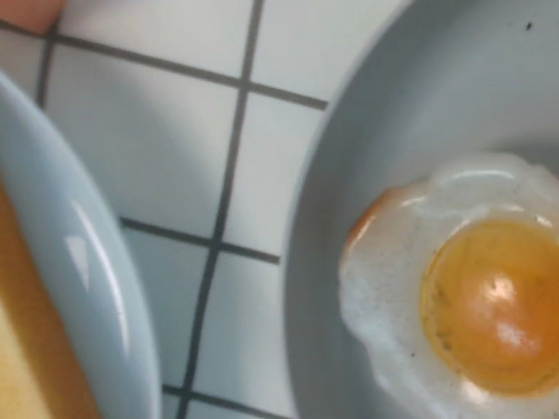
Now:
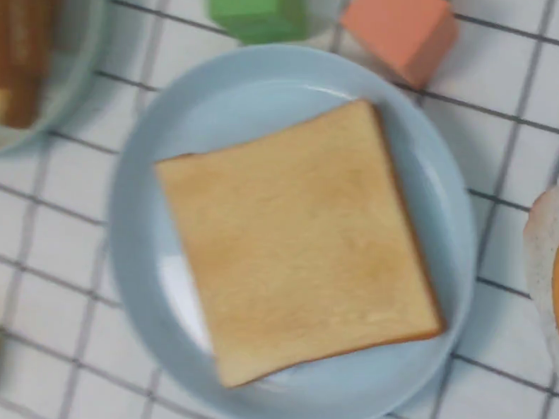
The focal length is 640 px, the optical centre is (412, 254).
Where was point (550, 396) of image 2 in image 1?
out of view
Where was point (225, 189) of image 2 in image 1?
out of view
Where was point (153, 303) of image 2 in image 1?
out of view
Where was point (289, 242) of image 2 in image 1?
out of view
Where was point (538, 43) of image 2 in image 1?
out of view
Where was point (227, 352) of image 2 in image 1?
out of view
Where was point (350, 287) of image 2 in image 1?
out of view
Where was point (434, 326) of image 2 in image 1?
out of view
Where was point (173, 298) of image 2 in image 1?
out of view
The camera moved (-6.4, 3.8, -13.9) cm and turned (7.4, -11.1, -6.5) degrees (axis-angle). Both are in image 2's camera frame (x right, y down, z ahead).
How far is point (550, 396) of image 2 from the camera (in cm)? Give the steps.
Same point in image 1: out of view, so can't triangulate
Depth by eye ≈ 29.8 cm
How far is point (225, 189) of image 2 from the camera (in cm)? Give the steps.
Same point in image 1: out of view, so can't triangulate
Depth by eye ≈ 30.4 cm
